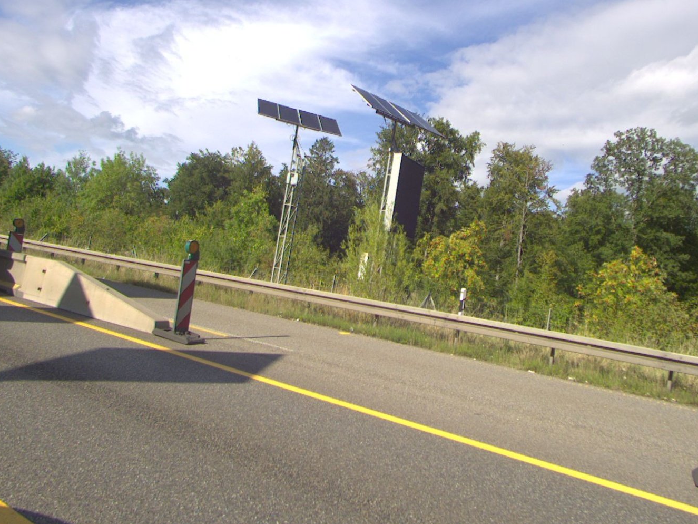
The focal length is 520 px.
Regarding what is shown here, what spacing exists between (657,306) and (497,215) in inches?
2091

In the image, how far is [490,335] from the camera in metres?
10.4

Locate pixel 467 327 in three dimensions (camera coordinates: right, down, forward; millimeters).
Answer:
(2443, 1308, 10698)

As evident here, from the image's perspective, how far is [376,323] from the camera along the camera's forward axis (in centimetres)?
1202

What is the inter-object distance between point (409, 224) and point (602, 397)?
7.63m

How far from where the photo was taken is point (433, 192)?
67.0m

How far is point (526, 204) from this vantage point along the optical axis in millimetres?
56261

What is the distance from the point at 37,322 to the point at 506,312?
1702 cm

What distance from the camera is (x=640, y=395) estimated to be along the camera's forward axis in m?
8.56

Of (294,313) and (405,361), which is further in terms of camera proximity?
(294,313)

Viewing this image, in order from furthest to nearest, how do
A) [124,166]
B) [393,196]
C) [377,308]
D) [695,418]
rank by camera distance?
[124,166] → [393,196] → [377,308] → [695,418]

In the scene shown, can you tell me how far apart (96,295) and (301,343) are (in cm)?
360

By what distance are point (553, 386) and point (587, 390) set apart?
1.89 ft

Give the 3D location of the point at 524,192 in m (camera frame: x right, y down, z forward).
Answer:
(18.89, -7.23, 55.51)

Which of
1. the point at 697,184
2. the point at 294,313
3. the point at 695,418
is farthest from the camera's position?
the point at 697,184

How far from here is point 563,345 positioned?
9681 mm

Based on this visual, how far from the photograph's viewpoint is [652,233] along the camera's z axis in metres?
57.7

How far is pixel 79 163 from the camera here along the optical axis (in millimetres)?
57862

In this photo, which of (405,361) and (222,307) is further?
(222,307)

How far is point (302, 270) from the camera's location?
24037mm

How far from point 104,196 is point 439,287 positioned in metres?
42.6

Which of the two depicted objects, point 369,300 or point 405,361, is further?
point 369,300

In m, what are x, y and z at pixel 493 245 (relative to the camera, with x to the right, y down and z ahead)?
(16.19, -1.79, 57.94)
